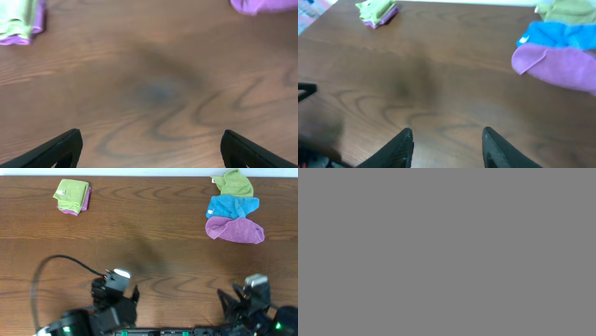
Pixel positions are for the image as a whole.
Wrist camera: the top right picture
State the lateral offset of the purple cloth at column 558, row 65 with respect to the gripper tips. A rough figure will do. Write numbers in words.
thirty centimetres right
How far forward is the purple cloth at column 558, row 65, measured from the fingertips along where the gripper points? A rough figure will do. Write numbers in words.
thirty-two centimetres
